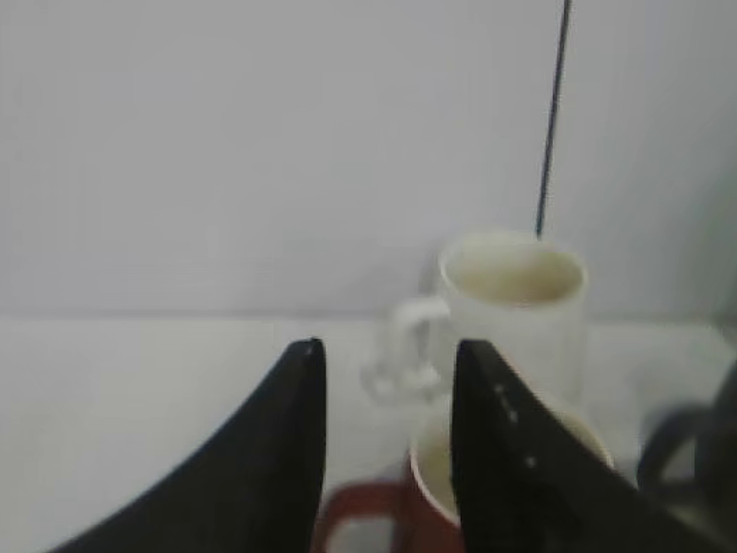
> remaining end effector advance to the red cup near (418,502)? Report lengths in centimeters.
10.2 centimeters.
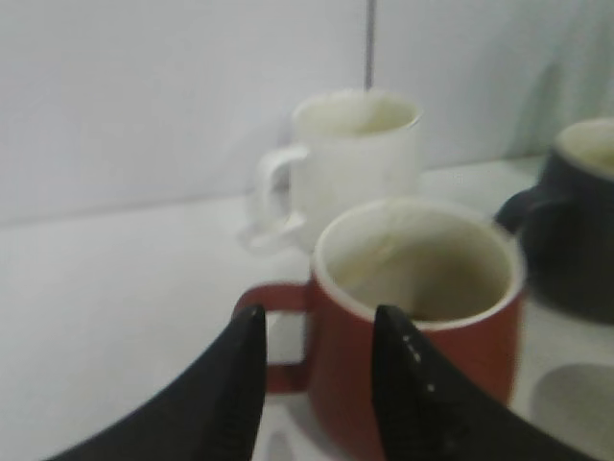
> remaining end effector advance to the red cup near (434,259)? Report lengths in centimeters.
9.4 centimeters.
